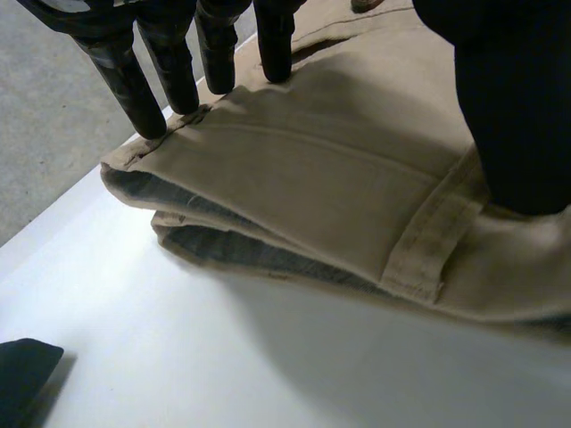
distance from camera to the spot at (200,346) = 15 cm
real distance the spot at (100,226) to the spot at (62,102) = 28 cm
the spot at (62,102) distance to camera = 49 cm
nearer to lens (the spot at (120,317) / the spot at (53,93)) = the spot at (120,317)
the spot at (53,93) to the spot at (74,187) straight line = 13 cm
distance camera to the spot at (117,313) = 20 cm
